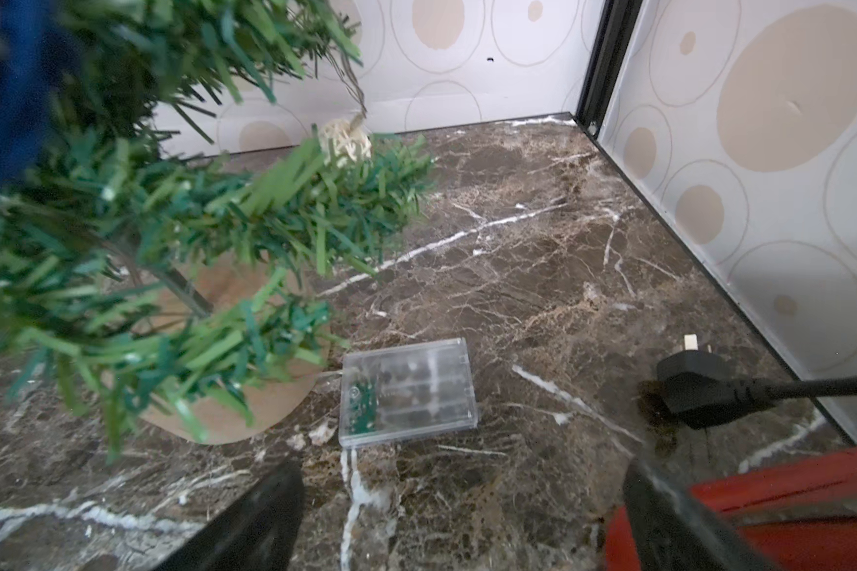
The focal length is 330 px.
wrist-cam end effector alignment to the tree seen at (107, 203): 9.8 cm left, 6.7 cm up
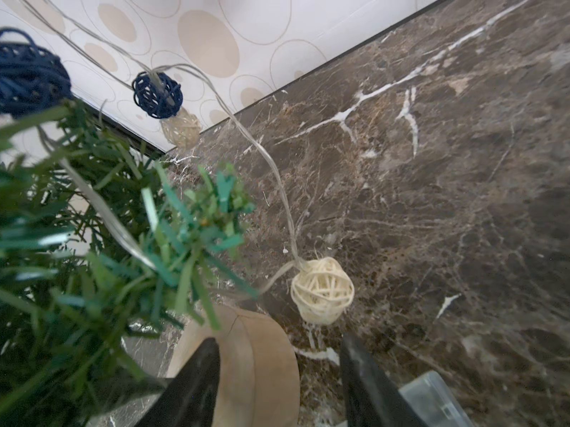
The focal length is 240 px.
wrist-cam end effector alignment to the blue ball seen at (20, 76): 8.9 cm left, 9.0 cm up
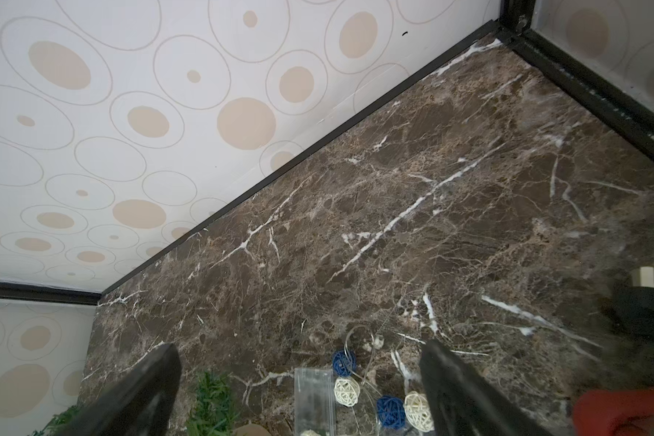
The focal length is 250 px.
wrist-cam end effector alignment to the blue ball seen at (390, 407): 9.5 cm right, 20.0 cm down
